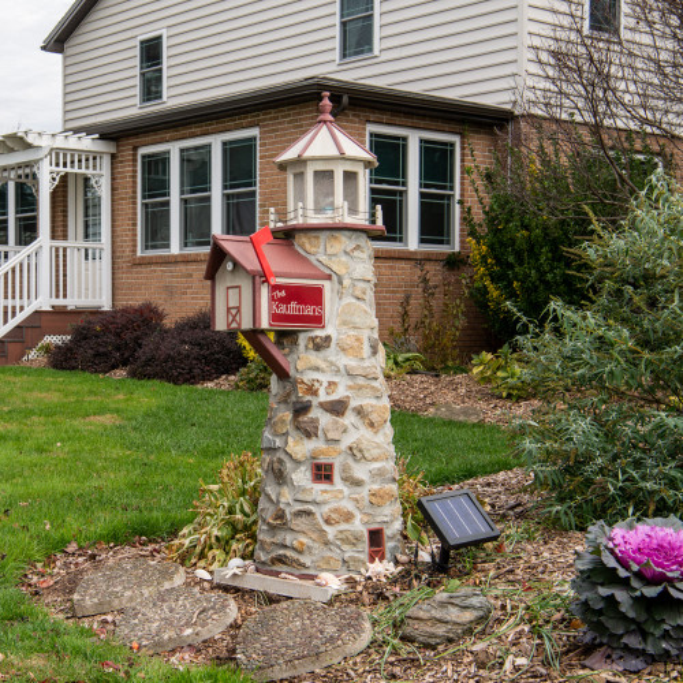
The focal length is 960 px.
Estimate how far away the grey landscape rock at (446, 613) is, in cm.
409.4
